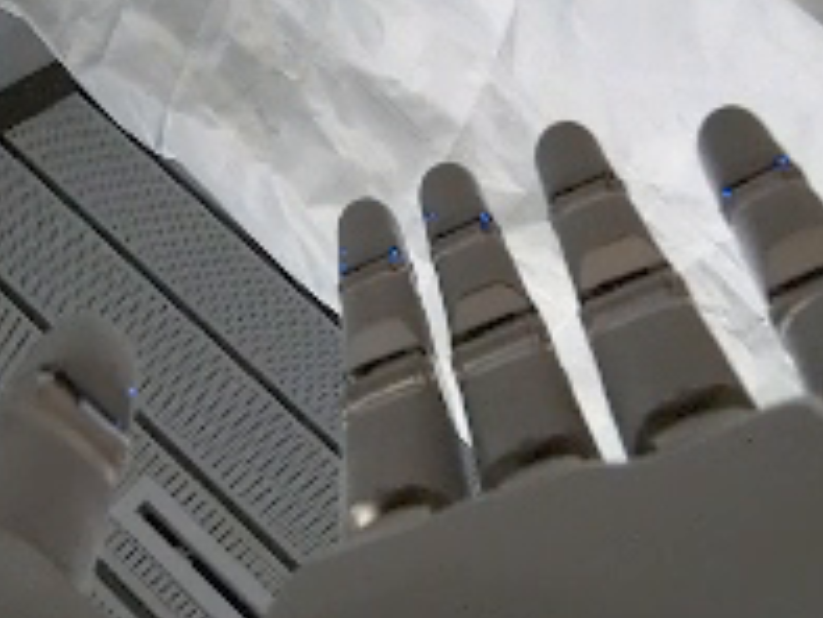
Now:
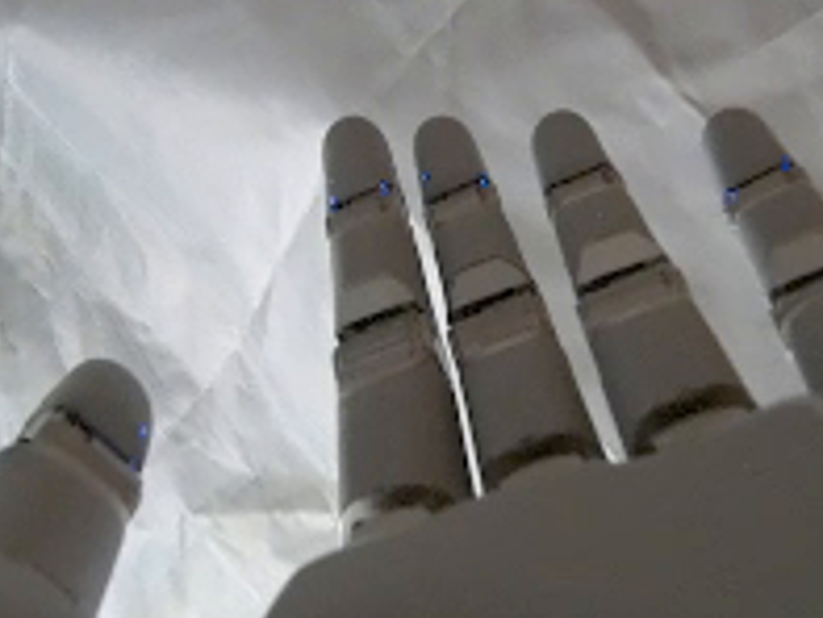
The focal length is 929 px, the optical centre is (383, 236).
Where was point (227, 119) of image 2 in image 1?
out of view
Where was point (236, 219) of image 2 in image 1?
out of view
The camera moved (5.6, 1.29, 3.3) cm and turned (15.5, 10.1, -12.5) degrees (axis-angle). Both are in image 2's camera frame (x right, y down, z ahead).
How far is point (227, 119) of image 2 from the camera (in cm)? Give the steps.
In image 1: out of view, so can't triangulate
Depth by eye ≈ 53.7 cm
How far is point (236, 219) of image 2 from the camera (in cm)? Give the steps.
In image 1: out of view, so can't triangulate
Depth by eye ≈ 56.6 cm
